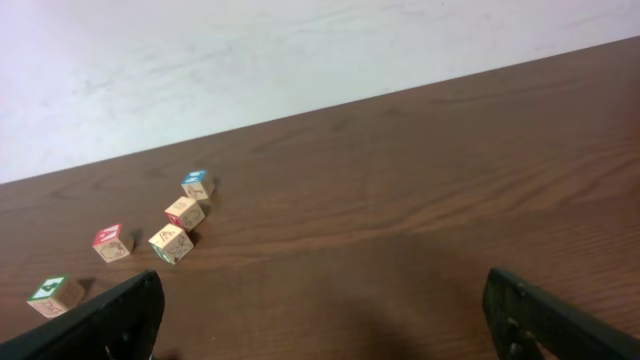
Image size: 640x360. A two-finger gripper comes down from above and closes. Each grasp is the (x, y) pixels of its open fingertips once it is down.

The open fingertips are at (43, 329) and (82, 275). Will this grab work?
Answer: Yes

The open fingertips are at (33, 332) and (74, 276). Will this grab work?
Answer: Yes

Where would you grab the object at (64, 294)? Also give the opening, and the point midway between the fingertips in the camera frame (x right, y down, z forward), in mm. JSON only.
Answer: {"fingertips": [[32, 325], [89, 278]], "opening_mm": 60, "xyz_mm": [-271, 130, 342]}

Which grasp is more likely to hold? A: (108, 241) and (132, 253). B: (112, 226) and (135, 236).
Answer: A

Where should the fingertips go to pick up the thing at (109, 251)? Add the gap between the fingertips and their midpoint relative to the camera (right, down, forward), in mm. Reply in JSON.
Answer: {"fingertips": [[97, 255], [139, 241]], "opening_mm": 52, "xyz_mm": [-241, 85, 392]}

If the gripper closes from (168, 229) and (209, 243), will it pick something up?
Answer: No

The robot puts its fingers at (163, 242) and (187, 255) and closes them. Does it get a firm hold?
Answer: Yes

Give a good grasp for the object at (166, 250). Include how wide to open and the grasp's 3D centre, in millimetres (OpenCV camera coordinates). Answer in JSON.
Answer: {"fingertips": [[144, 263], [204, 244]], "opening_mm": 70, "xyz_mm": [-159, 84, 362]}

